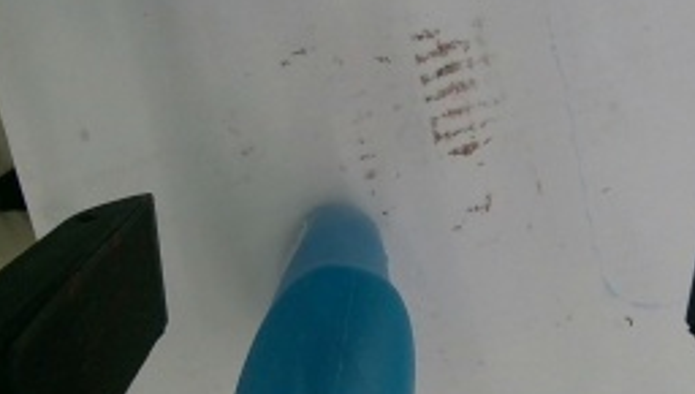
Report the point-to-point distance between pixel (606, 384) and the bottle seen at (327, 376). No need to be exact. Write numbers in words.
Twenty-six centimetres
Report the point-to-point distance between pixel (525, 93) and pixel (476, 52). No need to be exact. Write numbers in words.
Four centimetres
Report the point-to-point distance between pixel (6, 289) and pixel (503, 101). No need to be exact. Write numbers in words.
Twenty-nine centimetres
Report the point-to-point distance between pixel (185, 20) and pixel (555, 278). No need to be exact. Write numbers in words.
Twenty-five centimetres
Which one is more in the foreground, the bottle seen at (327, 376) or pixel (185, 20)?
The bottle seen at (327, 376)
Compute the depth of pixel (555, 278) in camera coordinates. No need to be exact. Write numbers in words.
Thirty-four centimetres
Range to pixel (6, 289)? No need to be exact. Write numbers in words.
Seven centimetres
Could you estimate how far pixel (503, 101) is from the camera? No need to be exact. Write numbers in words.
Thirty-three centimetres
